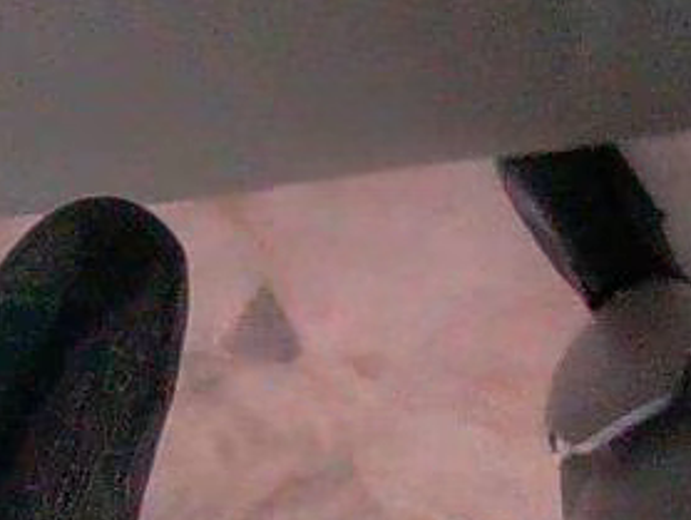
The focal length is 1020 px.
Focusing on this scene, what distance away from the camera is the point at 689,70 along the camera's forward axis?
0.146 meters

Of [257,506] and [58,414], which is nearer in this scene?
[58,414]

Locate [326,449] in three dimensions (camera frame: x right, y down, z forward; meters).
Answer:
(-0.012, 0.131, 0.724)

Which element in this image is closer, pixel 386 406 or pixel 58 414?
pixel 58 414

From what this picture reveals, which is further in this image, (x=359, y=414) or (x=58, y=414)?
(x=359, y=414)

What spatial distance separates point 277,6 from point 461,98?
3.3cm

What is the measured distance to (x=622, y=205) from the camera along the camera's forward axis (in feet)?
1.874

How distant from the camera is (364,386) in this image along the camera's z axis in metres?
0.699

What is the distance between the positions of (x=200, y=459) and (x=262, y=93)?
2.028 ft

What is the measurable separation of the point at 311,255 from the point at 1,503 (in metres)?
0.600

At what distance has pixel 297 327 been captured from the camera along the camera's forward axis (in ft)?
2.264

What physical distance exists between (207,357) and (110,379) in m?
0.639

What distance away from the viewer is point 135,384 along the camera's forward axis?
8.7 centimetres

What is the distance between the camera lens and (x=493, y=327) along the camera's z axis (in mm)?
662

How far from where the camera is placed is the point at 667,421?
270 millimetres

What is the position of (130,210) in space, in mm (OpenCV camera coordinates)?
(-20, -5, 98)

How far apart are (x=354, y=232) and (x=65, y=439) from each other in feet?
1.903

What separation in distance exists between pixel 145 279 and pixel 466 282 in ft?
1.854

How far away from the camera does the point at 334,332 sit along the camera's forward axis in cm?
68.6

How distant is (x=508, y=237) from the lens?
0.630 meters

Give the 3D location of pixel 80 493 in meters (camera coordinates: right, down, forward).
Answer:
(-0.019, 0.017, 0.076)
